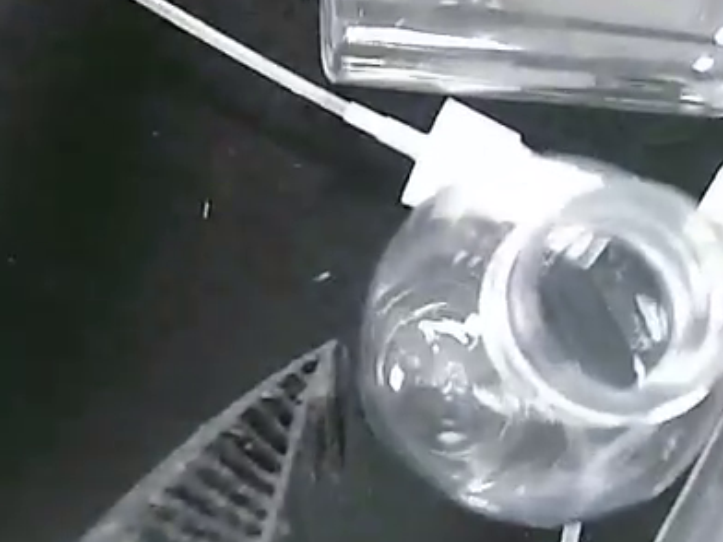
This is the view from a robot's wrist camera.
(1) In terms of distance to the camera, which is greater: pixel <159, 306> or pixel <711, 480>?
Solution: pixel <159, 306>
(2) For this image, is pixel <526, 76> less than 38cm away from the camera? Reply YES or NO.
Solution: YES
(3) Can you tell how far pixel <674, 59> is from the camera (centimeters)? Roughly is fine. Digits only.
Solution: 16
(4) Give the depth of pixel <19, 511> relative to the camera. (Unit: centimeters) Roughly is fine. Digits only.
Solution: 17
(5) How far is pixel <201, 373> from where the picture was taken (centimeters)? Roughly is fine. Digits only.
Solution: 17
(6) How far does pixel <96, 297> lie from the point of view of this shot (centimeters)? Roughly is fine. Digits only.
Solution: 18
